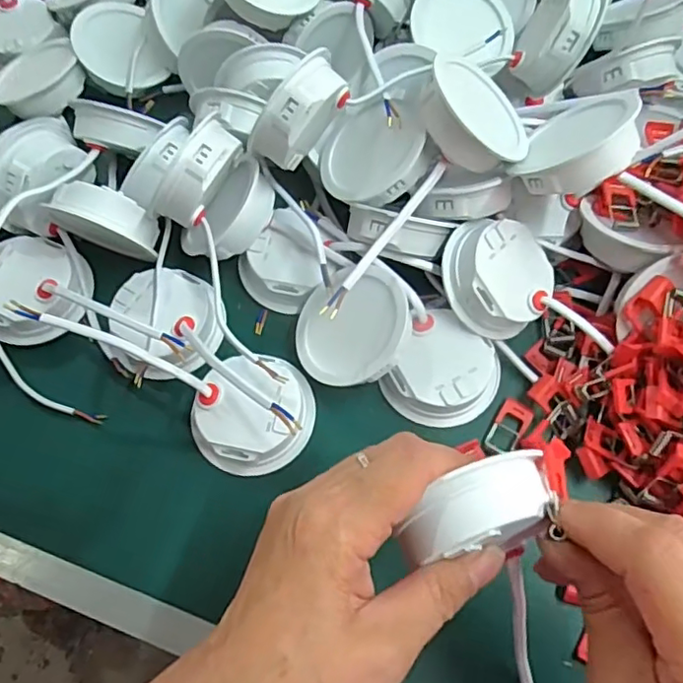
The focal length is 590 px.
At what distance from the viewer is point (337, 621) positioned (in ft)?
0.63

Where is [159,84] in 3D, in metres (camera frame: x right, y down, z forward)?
(-0.134, -0.189, 0.435)

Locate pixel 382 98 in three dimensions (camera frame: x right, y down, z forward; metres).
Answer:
(0.024, -0.142, 0.344)

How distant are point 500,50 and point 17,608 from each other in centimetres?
114.6

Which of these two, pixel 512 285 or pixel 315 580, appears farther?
pixel 512 285

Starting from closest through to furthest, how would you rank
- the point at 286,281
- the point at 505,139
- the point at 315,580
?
the point at 315,580, the point at 505,139, the point at 286,281

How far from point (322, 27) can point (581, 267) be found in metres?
0.23

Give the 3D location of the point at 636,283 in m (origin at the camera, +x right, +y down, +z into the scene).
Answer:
(0.164, -0.032, 0.330)

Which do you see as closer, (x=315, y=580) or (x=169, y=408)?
(x=315, y=580)

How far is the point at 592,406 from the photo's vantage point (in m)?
0.35

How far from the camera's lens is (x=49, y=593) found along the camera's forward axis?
327 millimetres

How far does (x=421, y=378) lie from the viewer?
0.34m

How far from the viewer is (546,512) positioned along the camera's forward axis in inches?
8.47

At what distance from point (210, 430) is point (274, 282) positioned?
98 millimetres

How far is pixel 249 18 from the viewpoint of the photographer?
15.05 inches

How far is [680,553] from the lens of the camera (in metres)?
0.18

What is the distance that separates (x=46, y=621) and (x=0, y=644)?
7.4 cm

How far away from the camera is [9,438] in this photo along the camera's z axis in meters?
0.35

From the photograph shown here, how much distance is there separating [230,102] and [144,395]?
188mm

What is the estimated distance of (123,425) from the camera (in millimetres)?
357

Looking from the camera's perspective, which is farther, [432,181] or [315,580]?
[432,181]

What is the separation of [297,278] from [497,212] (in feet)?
0.41

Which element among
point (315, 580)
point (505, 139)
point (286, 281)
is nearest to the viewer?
point (315, 580)
